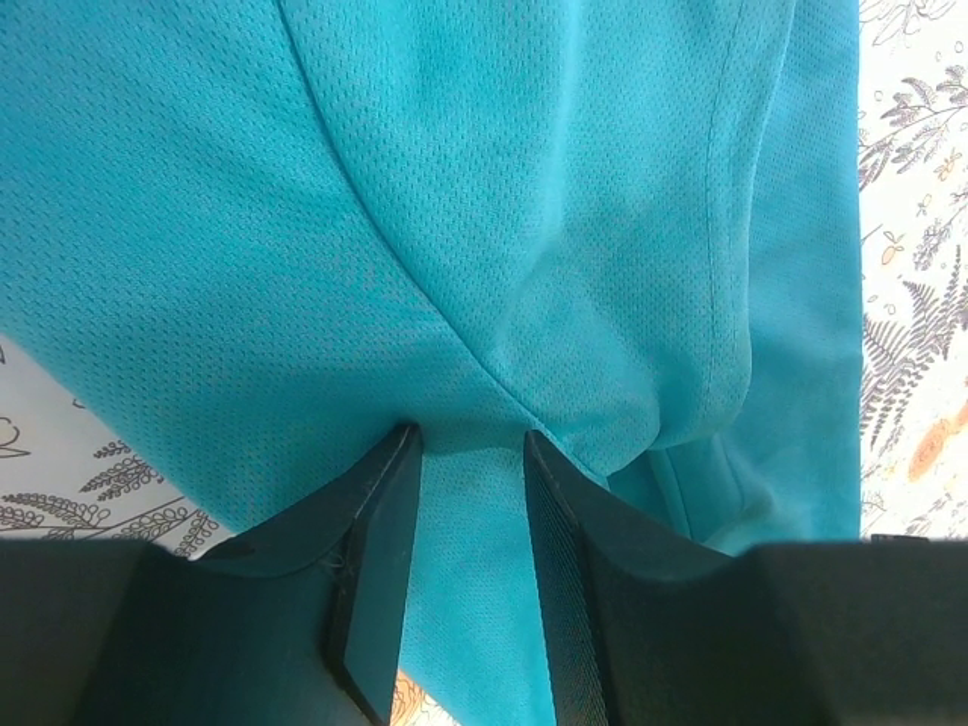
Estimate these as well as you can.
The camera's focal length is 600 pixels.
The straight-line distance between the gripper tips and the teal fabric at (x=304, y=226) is 2.6 inches.
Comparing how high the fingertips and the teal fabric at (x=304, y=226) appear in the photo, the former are lower.
